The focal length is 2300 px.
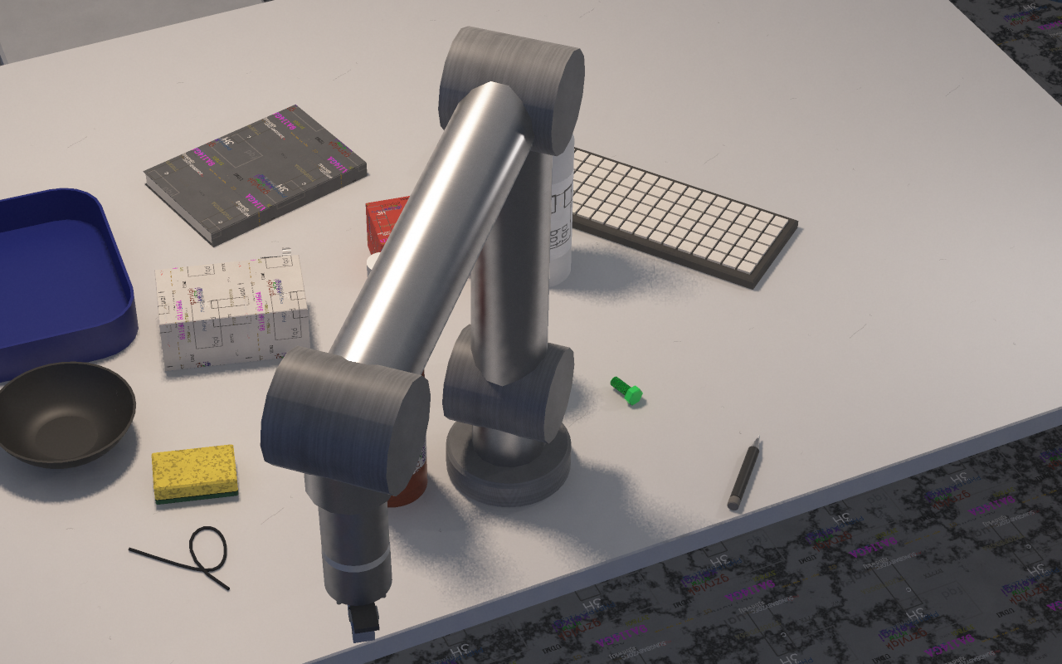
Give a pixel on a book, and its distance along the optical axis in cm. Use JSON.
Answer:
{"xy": [255, 174], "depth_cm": 277.7}

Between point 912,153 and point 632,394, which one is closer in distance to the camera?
point 632,394

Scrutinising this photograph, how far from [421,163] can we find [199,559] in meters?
0.69

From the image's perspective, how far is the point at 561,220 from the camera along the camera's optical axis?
8.533ft

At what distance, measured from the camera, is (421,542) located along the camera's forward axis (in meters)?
2.36

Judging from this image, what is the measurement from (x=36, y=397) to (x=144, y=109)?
555 mm

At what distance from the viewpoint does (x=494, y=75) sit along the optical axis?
2078 millimetres

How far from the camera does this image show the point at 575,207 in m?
2.74

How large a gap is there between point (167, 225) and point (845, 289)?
2.636 feet

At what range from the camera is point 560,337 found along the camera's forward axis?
8.509 ft

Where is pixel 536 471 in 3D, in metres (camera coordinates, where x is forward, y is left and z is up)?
(2.385, -0.006, -0.144)

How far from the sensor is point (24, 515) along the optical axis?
2.38m

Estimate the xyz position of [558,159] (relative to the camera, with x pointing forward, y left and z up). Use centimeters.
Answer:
(254.0, -3.1, 19.0)

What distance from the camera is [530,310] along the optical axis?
225.6 centimetres

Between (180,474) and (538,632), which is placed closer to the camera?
(180,474)

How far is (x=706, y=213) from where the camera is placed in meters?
2.74

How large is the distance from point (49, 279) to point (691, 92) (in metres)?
0.85

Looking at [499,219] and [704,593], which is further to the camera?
[704,593]
